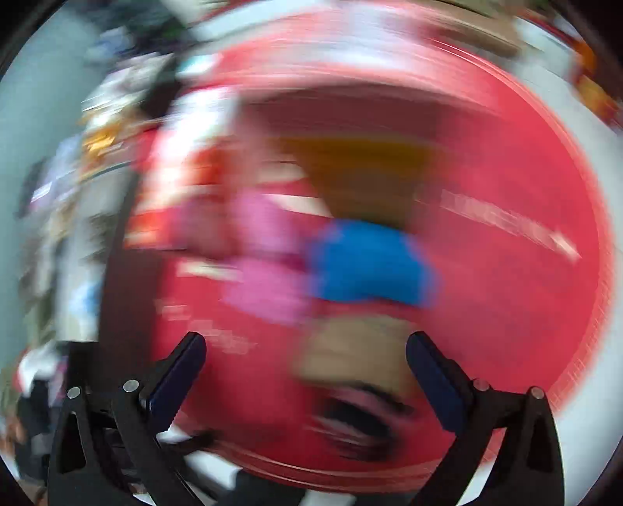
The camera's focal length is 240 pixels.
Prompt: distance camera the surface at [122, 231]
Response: It's about 18.5 cm away.

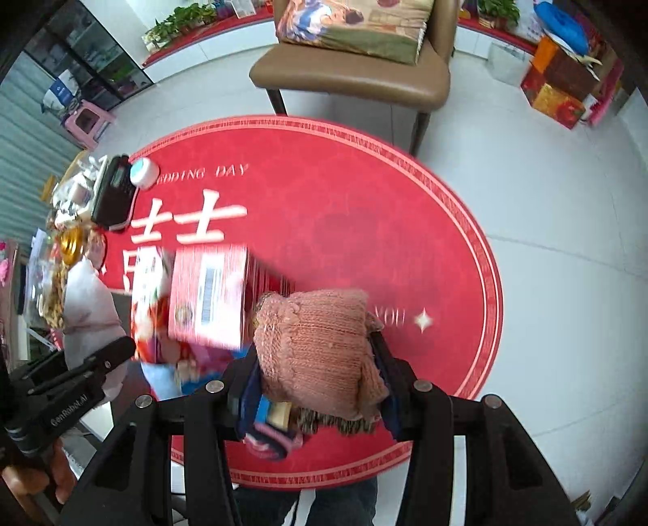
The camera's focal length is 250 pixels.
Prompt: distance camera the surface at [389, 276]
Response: It's about 32.0 cm away.

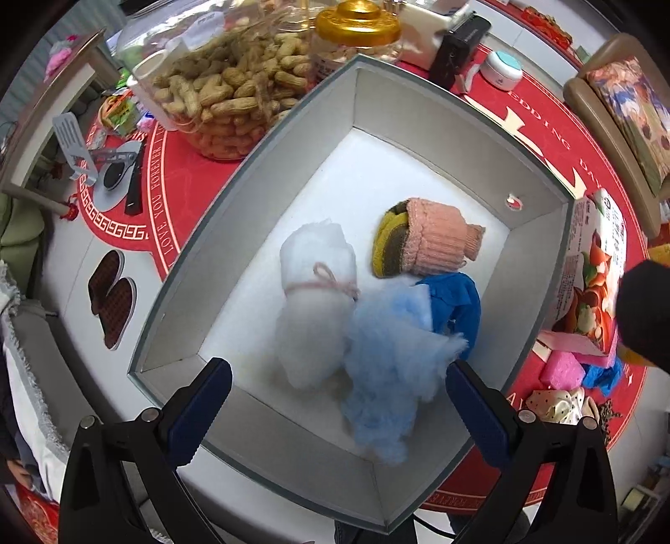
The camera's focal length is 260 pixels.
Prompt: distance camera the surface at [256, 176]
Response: It's about 14.9 cm away.

